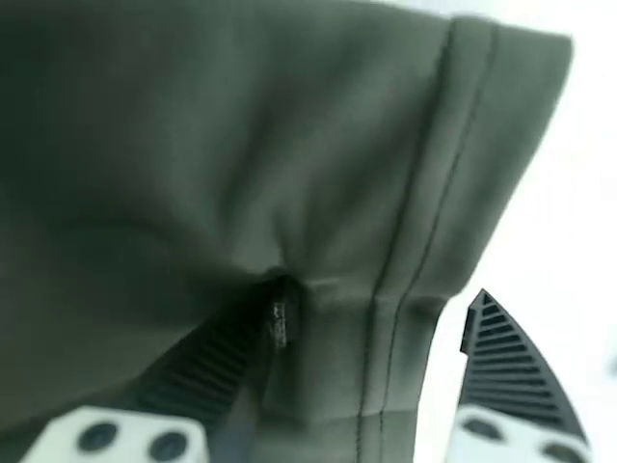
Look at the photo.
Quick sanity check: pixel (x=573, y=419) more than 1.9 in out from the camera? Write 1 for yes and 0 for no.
1
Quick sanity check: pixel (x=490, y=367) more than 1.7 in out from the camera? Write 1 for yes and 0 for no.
1
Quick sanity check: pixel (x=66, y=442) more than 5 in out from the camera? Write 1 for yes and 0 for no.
0
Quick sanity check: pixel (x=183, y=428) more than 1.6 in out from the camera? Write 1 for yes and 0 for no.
1
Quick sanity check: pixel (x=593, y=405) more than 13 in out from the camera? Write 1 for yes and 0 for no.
0
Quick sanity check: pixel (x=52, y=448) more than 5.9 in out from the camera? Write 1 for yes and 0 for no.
0
